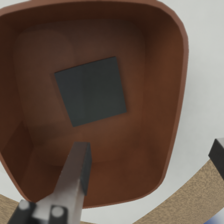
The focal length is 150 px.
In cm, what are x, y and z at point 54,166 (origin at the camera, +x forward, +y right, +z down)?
(17.5, -7.1, 6.8)

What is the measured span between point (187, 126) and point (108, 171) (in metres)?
0.123

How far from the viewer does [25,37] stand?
0.112 metres

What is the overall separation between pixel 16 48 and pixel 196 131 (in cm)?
24.6

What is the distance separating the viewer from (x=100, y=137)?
17.1 cm

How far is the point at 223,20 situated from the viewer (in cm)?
13.7

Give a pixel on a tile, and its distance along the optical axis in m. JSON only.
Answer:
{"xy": [92, 91], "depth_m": 0.141}

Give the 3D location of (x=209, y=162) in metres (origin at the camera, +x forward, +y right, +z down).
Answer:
(1.406, 1.080, 0.563)

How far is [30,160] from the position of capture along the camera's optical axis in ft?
0.469

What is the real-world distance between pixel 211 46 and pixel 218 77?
4.5 centimetres

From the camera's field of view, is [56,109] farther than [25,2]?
Yes

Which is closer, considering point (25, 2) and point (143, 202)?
point (25, 2)

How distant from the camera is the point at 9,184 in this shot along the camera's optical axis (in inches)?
7.19

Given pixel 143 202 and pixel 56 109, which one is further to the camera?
pixel 143 202

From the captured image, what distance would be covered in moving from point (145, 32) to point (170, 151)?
104 mm

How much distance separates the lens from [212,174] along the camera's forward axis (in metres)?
1.569

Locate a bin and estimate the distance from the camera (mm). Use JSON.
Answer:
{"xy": [37, 107], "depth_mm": 142}

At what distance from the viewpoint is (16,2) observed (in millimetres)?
97

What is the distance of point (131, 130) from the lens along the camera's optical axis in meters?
0.175
